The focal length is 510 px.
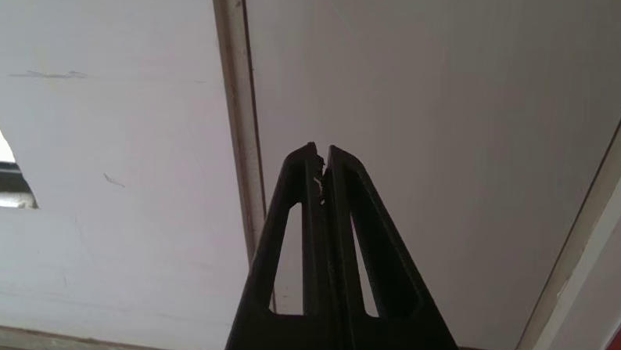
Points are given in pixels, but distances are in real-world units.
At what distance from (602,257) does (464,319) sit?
0.952 ft

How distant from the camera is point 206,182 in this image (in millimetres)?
814

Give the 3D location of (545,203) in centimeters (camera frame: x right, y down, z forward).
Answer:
(35.3, 4.2, 79.2)

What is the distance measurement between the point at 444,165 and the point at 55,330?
1.011m

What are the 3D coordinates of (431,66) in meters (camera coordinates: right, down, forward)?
(0.154, -0.139, 0.671)

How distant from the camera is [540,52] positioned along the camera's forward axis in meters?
0.643

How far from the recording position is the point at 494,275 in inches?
35.84

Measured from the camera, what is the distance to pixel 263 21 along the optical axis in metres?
0.659

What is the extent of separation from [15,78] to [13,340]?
32.84 inches

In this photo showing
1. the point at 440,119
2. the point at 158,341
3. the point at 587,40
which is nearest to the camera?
the point at 587,40

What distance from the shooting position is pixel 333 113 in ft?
2.407

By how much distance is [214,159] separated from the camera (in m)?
0.780

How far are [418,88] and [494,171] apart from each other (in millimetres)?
181

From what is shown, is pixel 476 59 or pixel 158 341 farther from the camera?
pixel 158 341

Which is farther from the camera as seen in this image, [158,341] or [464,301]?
[158,341]

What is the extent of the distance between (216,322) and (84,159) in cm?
46.1

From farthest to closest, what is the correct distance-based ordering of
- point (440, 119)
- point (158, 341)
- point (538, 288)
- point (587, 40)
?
point (158, 341)
point (538, 288)
point (440, 119)
point (587, 40)

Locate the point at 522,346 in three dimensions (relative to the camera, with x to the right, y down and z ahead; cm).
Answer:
(41.6, 33.7, 102.6)

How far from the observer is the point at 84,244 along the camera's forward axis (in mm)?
968

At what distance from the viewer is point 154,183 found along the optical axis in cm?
83.2

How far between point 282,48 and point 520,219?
1.501 feet

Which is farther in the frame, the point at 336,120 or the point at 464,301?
the point at 464,301

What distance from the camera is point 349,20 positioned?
25.36 inches
